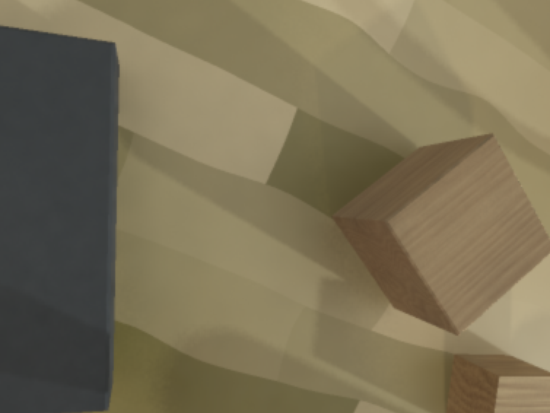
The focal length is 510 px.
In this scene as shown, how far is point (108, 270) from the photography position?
0.12 meters

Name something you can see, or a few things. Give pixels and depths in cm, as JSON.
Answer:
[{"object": "cube", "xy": [502, 402], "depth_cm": 15.0}, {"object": "block", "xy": [447, 231], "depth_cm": 12.9}, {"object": "box", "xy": [12, 219], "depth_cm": 11.9}]

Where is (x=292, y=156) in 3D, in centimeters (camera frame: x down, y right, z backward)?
(-1.5, 0.6, -15.9)

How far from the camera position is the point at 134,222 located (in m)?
0.15

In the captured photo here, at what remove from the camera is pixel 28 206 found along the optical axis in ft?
0.39

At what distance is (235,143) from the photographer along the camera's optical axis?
15.4 cm

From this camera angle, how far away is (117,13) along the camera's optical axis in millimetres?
146

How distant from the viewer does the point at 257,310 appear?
0.16 m

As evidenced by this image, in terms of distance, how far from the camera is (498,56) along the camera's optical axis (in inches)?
6.94

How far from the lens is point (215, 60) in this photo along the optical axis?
153 millimetres
